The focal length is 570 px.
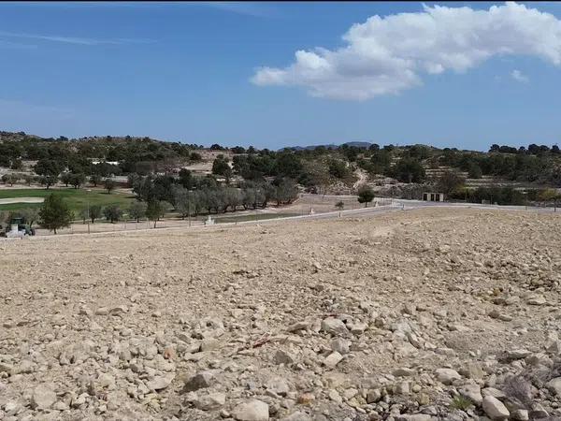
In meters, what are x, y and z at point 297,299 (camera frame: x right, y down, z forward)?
(0.26, 1.36, 8.73)

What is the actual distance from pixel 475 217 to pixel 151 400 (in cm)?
1469

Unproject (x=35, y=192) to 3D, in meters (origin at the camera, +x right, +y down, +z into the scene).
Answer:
(-30.94, -2.30, 72.00)

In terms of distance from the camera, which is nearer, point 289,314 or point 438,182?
point 289,314

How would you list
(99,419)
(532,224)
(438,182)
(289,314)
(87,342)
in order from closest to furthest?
(99,419), (87,342), (289,314), (532,224), (438,182)

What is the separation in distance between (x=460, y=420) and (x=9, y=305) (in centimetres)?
666

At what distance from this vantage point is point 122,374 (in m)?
6.10

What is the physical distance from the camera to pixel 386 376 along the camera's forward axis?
242 inches

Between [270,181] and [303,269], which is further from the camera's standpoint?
[270,181]

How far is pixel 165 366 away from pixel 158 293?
109 inches

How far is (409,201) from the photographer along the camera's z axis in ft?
156

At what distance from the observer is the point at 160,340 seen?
7.03m

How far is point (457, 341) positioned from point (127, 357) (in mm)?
4045

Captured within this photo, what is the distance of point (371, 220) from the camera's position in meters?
21.0

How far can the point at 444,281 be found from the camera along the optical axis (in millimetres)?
10023

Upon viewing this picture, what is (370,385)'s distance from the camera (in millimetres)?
5914

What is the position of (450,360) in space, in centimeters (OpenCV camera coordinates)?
(197, 174, 663)

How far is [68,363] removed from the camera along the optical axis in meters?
6.43

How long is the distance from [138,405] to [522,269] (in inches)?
307

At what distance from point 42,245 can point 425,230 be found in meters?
10.6

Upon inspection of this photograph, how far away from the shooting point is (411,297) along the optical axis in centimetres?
905

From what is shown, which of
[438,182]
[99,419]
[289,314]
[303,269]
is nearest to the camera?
[99,419]

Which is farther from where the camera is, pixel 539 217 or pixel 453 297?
pixel 539 217
